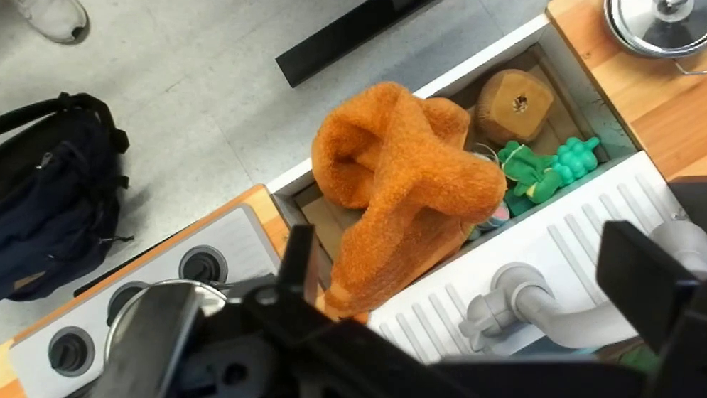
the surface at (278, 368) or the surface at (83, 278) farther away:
the surface at (83, 278)
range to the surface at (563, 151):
21in
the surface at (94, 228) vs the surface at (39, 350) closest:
the surface at (39, 350)
